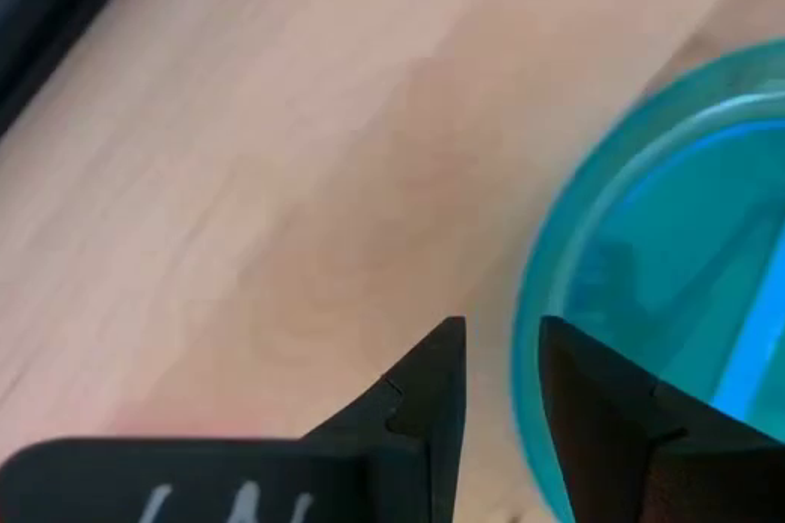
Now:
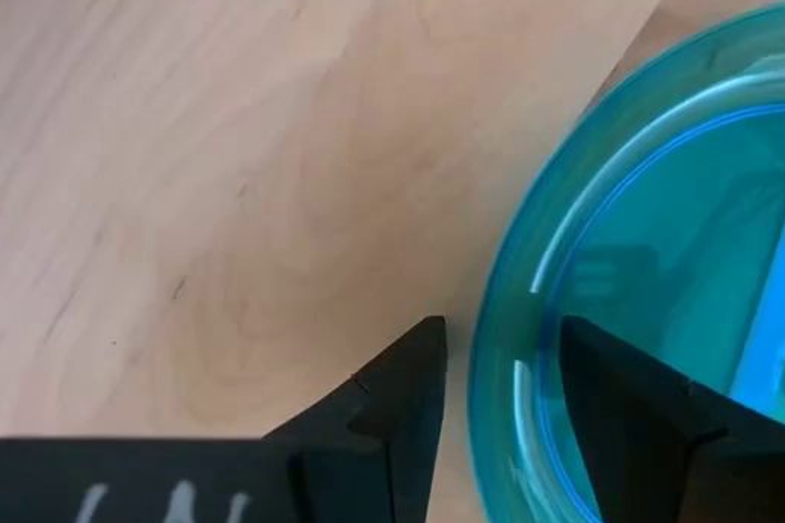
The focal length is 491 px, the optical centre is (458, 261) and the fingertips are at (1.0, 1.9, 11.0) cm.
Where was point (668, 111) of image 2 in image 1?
[687, 120]
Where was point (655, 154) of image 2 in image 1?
[672, 159]
